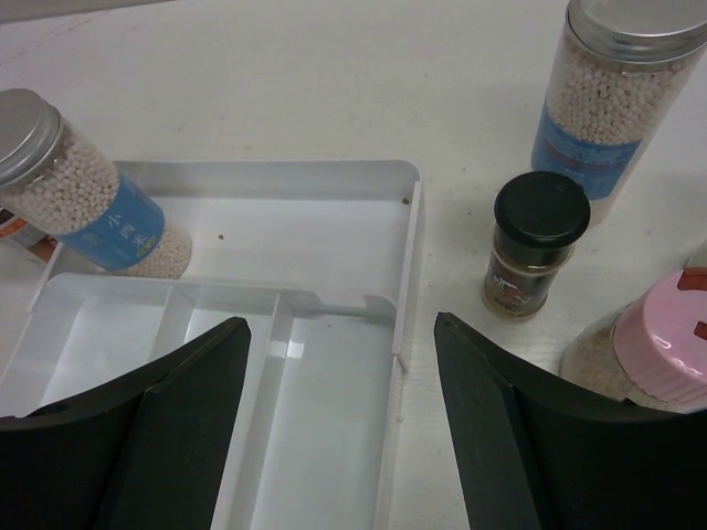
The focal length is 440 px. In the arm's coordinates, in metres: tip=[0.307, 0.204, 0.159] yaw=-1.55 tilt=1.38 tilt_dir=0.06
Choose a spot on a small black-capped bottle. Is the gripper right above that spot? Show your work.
Small black-capped bottle: at (541, 209)
Where the gripper would land: (389, 394)
Gap right in the picture ≈ 0.082 m
Gap up in the picture ≈ 0.059 m
Picture right, in the arm's axes = (cos(yaw), sin(yaw)) = (cos(-1.55), sin(-1.55)) = (0.021, -1.000)
Picture up, in the arm's axes = (-sin(yaw), cos(yaw)) = (1.000, 0.021)
Move = gap right × picture right + gap up × picture up = 0.082 × (0.021, -1.000) + 0.059 × (1.000, 0.021) = (0.061, -0.081) m
New position = tip + move = (0.307, 0.204) + (0.061, -0.081) = (0.368, 0.123) m
Distance to move = √(0.061² + (-0.081)²) = 0.101 m
Lined up (within 0.02 m)? 0.101 ≥ 0.02, so no
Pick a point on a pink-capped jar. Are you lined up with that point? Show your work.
Pink-capped jar: at (642, 353)
Where the gripper would land: (389, 394)
Gap right in the picture ≈ 0.108 m
Gap up in the picture ≈ -0.005 m, after correcting for the viewing angle (in raw pixels, the point is above the landing spot)
Picture right, in the arm's axes = (cos(yaw), sin(yaw)) = (cos(-1.55), sin(-1.55)) = (0.021, -1.000)
Picture up, in the arm's axes = (-sin(yaw), cos(yaw)) = (1.000, 0.021)
Move = gap right × picture right + gap up × picture up = 0.108 × (0.021, -1.000) + (-0.005) × (1.000, 0.021) = (-0.003, -0.108) m
New position = tip + move = (0.307, 0.204) + (-0.003, -0.108) = (0.304, 0.096) m
Distance to move = √((-0.003)² + (-0.108)²) = 0.108 m
Lined up (within 0.02 m)? 0.108 ≥ 0.02, so no
